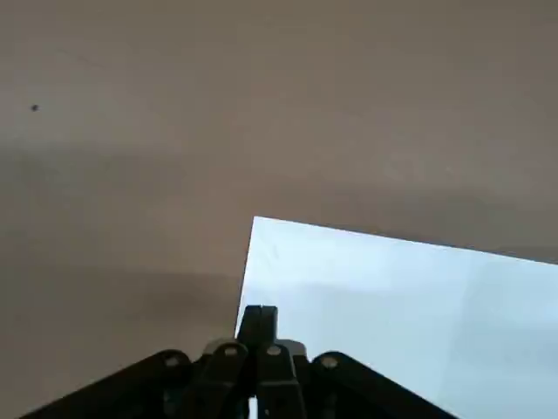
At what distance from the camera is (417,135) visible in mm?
209

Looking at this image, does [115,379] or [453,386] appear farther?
[453,386]

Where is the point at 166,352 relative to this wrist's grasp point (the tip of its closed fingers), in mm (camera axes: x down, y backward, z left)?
(-7, 49, 28)

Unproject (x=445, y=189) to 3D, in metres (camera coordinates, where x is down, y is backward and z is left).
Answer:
(-0.016, -0.215, -0.105)

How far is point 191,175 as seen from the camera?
0.656ft

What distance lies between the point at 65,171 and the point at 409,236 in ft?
0.694

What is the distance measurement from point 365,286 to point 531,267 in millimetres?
116

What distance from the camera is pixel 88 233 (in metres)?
0.199

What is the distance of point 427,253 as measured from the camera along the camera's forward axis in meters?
0.218

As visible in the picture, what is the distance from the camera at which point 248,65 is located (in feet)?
0.640

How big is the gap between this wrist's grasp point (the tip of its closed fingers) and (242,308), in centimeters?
5.9

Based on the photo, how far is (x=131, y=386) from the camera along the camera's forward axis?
0.299 feet

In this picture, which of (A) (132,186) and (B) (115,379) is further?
(A) (132,186)

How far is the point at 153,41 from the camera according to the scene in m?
0.189

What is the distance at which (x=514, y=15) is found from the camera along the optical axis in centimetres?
20.5

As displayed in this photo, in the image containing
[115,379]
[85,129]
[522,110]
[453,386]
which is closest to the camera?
[115,379]

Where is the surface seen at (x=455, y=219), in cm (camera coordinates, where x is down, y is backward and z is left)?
(0.3, -21.8, -11.3)

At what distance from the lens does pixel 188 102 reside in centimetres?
19.5

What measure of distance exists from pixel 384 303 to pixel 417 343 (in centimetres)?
3.8

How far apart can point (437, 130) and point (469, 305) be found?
11.8cm

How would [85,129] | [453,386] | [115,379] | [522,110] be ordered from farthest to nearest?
[453,386], [522,110], [85,129], [115,379]

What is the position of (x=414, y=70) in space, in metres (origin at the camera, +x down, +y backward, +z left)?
(-0.087, -0.204, -0.081)

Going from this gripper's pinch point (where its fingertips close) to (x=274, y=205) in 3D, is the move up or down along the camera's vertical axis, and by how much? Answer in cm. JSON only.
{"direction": "up", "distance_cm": 5.6}

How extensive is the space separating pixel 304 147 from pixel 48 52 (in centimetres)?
15.2

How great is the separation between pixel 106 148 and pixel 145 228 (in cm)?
5.1

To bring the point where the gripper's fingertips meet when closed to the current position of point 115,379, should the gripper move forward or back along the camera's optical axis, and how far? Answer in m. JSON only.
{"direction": "back", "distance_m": 0.061}

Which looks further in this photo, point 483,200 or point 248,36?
point 483,200
